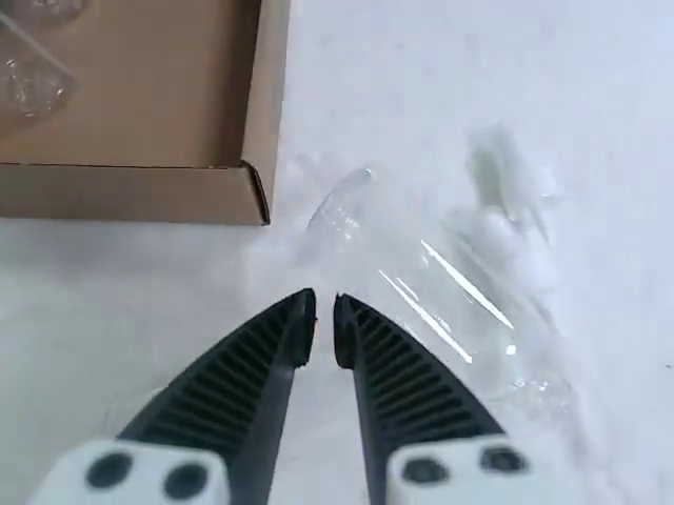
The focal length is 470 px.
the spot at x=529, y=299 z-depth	8.3 in
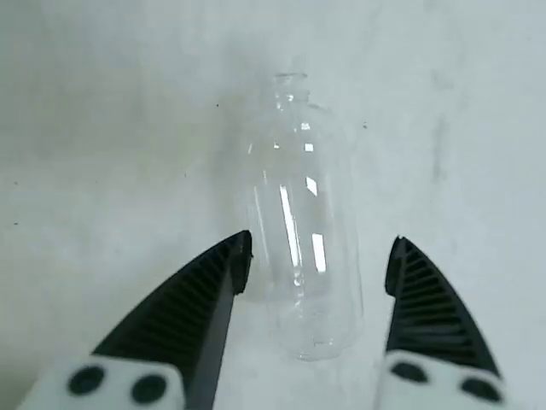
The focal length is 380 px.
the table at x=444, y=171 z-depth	7.1 in
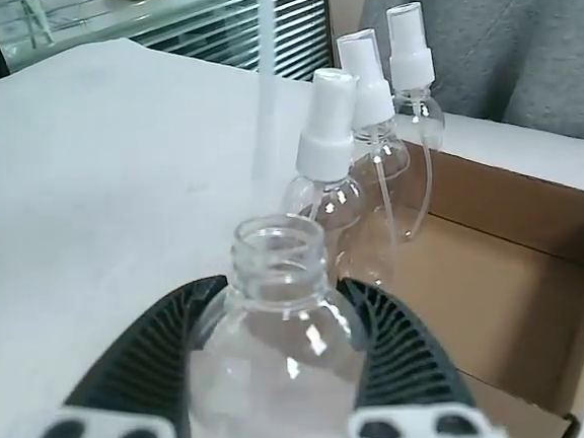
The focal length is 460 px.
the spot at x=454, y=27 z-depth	18.3 in
